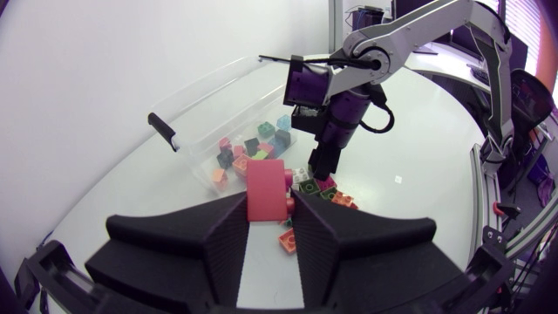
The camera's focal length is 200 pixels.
> In the actual world, the point at (x=142, y=235) is how far from the point at (x=154, y=140)?
~23.6 inches
> the depth at the point at (x=249, y=298)?
~8.9 inches
> Who's farther from the camera here, the point at (x=365, y=155) or the point at (x=142, y=235)?
the point at (x=365, y=155)
> Okay, the point at (x=407, y=62) versus the point at (x=255, y=140): which one's closer to the camera?
the point at (x=255, y=140)
